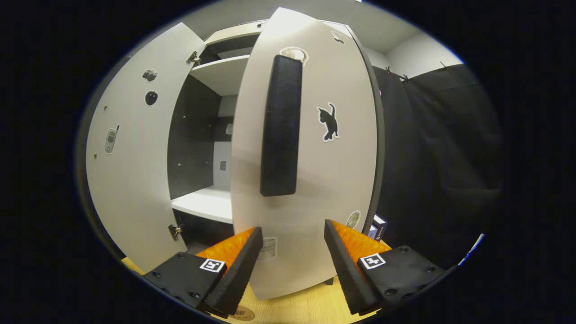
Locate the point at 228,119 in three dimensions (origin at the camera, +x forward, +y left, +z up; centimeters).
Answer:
(56.0, 26.2, 23.1)

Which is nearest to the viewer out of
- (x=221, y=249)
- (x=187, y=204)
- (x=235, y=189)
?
(x=221, y=249)

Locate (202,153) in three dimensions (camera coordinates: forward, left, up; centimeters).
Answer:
(47.9, 33.0, 5.2)

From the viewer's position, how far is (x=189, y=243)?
0.355 m

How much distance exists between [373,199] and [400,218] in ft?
2.965

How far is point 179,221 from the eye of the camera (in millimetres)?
316

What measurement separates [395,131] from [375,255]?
0.979 metres

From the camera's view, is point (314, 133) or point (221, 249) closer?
point (221, 249)

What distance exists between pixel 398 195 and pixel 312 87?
3.226 ft

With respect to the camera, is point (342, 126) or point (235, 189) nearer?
point (235, 189)

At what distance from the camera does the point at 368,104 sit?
22.2 centimetres

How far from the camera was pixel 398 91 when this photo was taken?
71.0 cm

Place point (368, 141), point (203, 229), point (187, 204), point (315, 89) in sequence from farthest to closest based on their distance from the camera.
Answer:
point (203, 229), point (187, 204), point (368, 141), point (315, 89)

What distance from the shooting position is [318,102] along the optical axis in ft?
0.559

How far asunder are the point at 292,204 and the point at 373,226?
42.6 cm

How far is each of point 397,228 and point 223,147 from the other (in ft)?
4.221

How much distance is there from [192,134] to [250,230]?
44.4cm

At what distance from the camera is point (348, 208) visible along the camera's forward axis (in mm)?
214

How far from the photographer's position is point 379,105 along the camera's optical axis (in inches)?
9.07

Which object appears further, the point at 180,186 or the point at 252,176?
the point at 180,186

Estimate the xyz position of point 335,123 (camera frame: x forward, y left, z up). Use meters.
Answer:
(0.186, -0.065, 0.068)

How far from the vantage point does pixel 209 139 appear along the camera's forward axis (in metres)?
0.518

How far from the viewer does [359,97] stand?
20.9cm
